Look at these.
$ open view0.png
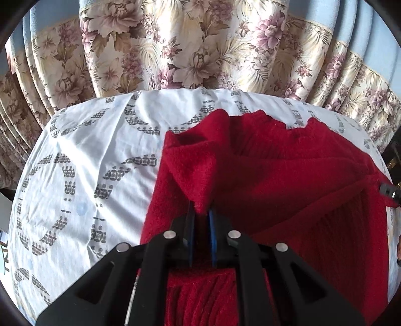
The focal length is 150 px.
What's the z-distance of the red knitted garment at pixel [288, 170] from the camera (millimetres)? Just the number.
151
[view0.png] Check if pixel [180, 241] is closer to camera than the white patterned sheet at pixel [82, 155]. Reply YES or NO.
YES
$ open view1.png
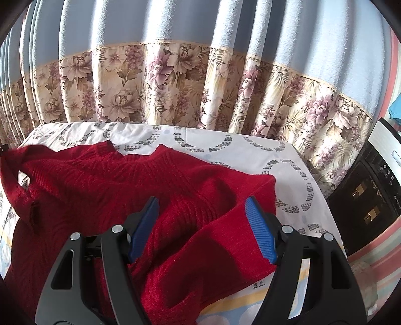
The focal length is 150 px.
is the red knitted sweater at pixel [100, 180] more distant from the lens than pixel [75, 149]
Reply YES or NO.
NO
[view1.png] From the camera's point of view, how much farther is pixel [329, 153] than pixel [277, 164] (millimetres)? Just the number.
71
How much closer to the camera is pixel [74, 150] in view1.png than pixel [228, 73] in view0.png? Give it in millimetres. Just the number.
127
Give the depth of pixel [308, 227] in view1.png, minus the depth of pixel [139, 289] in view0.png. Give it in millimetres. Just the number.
196
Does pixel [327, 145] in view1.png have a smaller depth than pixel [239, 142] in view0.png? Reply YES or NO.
NO
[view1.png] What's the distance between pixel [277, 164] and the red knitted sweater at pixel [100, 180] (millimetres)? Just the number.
395
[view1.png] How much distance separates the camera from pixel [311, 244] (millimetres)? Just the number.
62
